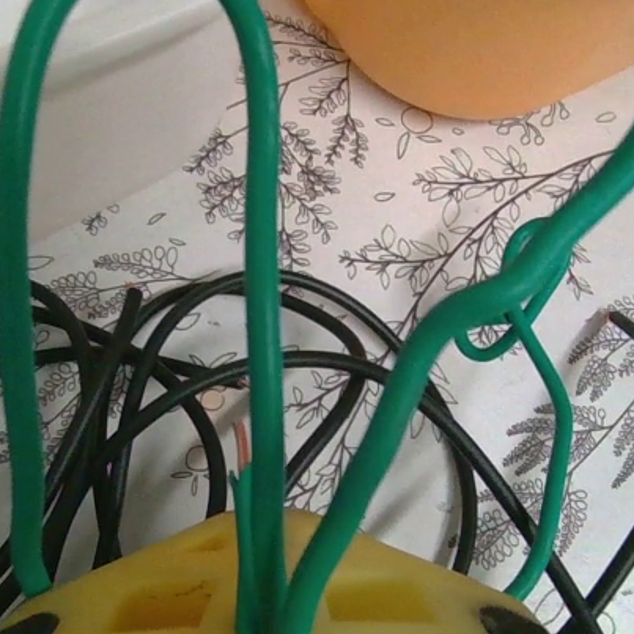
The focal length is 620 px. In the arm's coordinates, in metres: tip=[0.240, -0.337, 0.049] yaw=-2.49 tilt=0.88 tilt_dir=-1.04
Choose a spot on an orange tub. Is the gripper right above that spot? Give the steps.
Orange tub: at (469, 27)
Spot straight below the gripper: (268, 542)
Gap right in the image ≈ 0.043 m
Gap up in the image ≈ 0.103 m
Image right, in the arm's axes = (cos(yaw), sin(yaw)) = (cos(-2.49), sin(-2.49)) = (-0.795, -0.606)
Image up, in the arm's axes = (-sin(yaw), cos(yaw)) = (0.606, -0.795)
Move = gap right · image right + gap up · image up = 0.043 · (-0.795, -0.606) + 0.103 · (0.606, -0.795) = (0.028, -0.108) m
Goal = tip + move = (0.240, -0.337) + (0.028, -0.108) = (0.268, -0.445) m
Distance to move = √(0.028² + (-0.108)²) = 0.112 m
Lined up (within 0.02 m)? 0.112 ≥ 0.02, so no
